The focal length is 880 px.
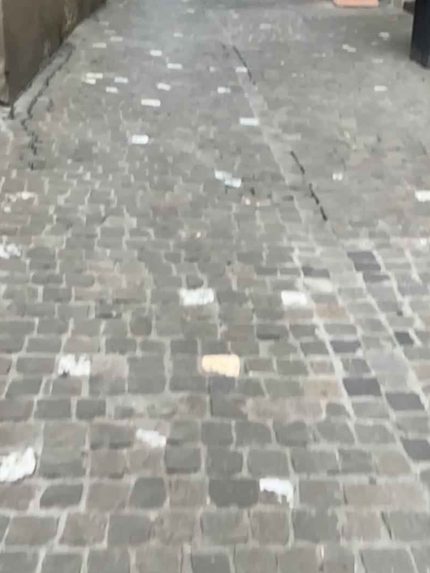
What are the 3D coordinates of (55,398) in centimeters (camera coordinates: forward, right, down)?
(230, -41, 29)

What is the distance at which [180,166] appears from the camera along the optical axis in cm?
418

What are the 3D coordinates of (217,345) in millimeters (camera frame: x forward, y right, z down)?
(2622, 9, 175)

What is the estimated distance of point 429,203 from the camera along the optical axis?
12.7 ft

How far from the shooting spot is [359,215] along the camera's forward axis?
3702 millimetres

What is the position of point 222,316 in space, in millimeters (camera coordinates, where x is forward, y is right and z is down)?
(2796, 22, 96)

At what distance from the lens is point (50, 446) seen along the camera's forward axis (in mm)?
2118

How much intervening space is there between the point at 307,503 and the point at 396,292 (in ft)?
3.97

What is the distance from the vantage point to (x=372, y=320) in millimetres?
2821

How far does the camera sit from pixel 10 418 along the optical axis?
2.21 metres

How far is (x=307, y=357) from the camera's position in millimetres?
2589

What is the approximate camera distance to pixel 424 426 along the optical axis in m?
2.29

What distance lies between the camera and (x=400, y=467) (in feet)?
6.98
